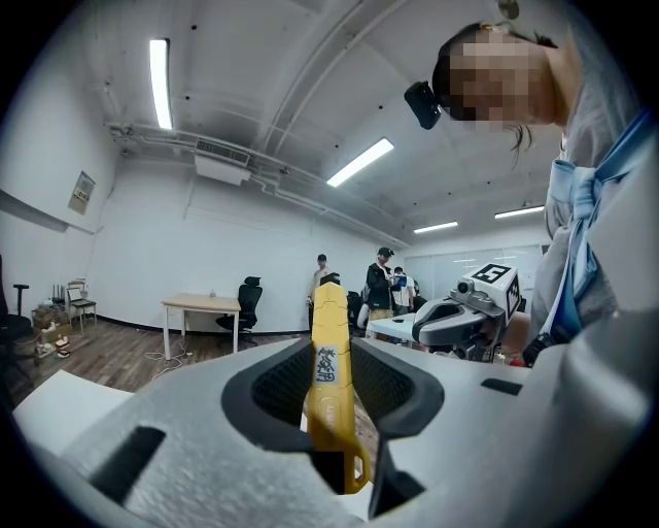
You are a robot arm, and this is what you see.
Ranking the point at <355, 160> and the point at <335, 197> by depth, the farther comes out as the point at <335, 197>.
The point at <297, 239> sits 11.2ft from the camera.
Depth-wise, the point at <399, 261> exceeds the point at <292, 162> by 8.5ft.
